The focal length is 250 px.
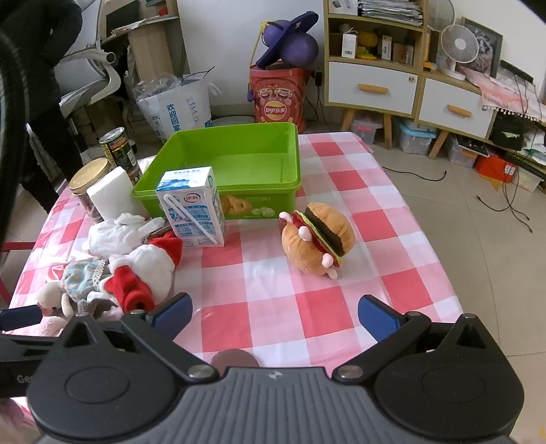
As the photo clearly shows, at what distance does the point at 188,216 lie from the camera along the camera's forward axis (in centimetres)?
29.7

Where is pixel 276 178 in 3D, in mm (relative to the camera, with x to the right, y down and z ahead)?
(2, -101, 433)

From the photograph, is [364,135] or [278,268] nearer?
[278,268]

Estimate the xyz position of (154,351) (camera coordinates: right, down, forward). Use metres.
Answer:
(-0.035, 0.033, 0.062)

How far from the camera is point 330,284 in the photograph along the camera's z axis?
11.43 inches

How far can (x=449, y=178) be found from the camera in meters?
0.901

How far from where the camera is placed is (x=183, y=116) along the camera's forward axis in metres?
1.048

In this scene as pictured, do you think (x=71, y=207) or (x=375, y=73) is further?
(x=375, y=73)

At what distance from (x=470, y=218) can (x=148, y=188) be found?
1.017 metres

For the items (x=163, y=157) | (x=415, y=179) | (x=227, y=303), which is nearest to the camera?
(x=227, y=303)

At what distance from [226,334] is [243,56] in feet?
4.365

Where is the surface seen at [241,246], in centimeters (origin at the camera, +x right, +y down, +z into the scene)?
(-4.5, 1.3, 33.8)

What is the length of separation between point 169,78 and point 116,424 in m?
1.321

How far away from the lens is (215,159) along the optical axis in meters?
0.492

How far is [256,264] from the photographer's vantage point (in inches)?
12.48

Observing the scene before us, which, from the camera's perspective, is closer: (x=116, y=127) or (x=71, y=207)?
(x=71, y=207)

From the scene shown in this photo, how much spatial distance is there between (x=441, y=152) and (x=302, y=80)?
2.507 feet

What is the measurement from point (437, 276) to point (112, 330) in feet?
1.122

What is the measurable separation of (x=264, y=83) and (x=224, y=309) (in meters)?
1.012

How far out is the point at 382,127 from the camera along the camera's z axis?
0.991m

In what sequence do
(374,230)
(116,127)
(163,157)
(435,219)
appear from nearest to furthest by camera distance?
(374,230)
(163,157)
(435,219)
(116,127)

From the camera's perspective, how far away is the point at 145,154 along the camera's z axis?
1193 mm

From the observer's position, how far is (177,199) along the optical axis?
277mm
